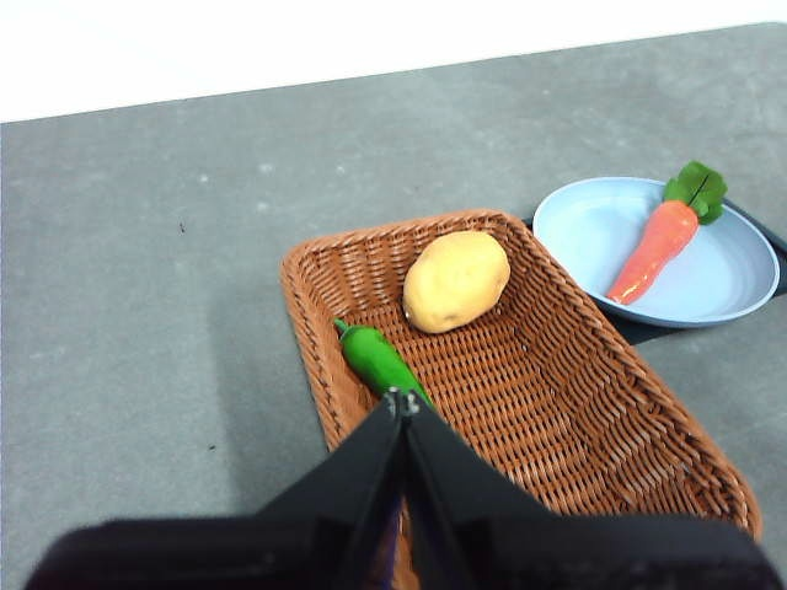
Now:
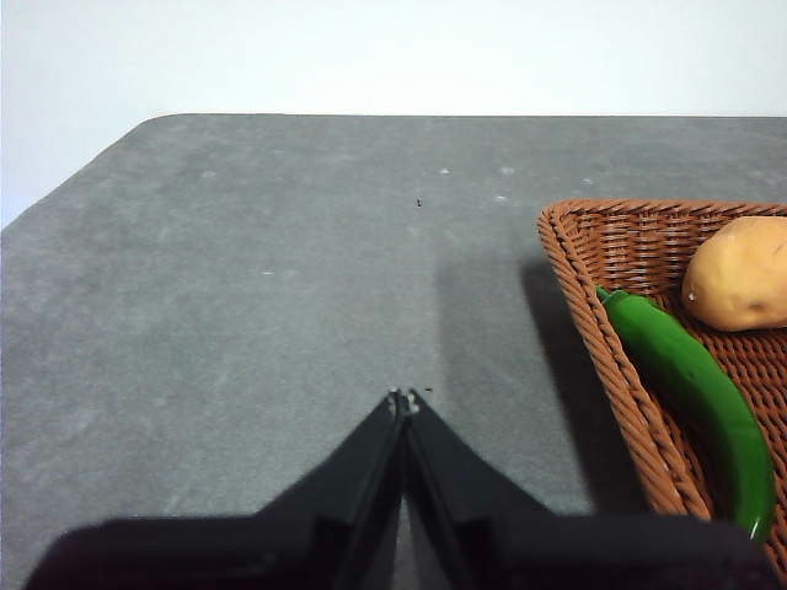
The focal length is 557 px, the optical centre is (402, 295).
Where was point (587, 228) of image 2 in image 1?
[325, 263]
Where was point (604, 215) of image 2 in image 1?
[338, 249]
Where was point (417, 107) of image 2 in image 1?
[165, 92]
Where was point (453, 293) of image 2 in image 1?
[225, 335]
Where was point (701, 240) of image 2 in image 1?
[417, 253]
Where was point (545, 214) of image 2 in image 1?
[285, 264]
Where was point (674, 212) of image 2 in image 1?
[392, 235]
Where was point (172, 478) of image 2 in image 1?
out of view
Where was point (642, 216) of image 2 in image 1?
[368, 244]
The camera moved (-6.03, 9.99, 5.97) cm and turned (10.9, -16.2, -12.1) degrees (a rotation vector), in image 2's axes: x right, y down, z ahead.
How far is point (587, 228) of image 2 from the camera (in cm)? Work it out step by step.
In image 1: (325, 263)
Lens distortion: small
Without the rotation = (325, 263) rotated by (-10.9, 16.2, 12.1) degrees = (480, 371)
Disparity in y = 371 − 228 = 143 px
Pixels from centre = 371 − 295 = 76 px
Depth = (focal length × move down − pixels from centre × move ahead) ÷ disparity = (557 × 9.99 − 76 × 5.97) ÷ 143 = (5564.43 − 453.72) ÷ 143 = 5110.71 ÷ 143 = 35.7 cm
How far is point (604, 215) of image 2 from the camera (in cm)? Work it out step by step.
In image 1: (338, 249)
Lens distortion: small
Without the rotation = (338, 249) rotated by (-10.9, 16.2, 12.1) degrees = (496, 360)
Disparity in y = 360 − 215 = 145 px
Pixels from centre = 360 − 295 = 65 px
Depth = (focal length × move down − pixels from centre × move ahead) ÷ disparity = (557 × 9.99 − 65 × 5.97) ÷ 145 = (5564.43 − 388.05) ÷ 145 = 5176.38 ÷ 145 = 35.7 cm
